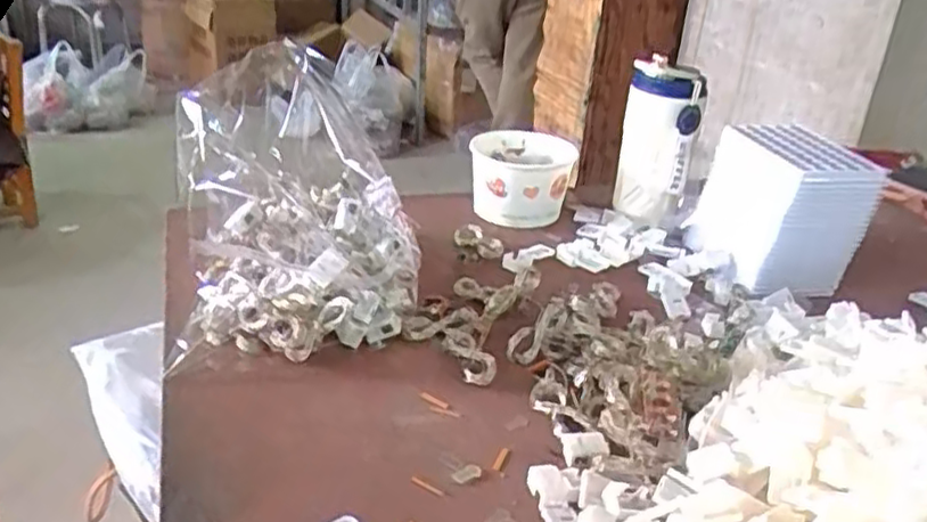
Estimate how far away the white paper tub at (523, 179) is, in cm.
83.6
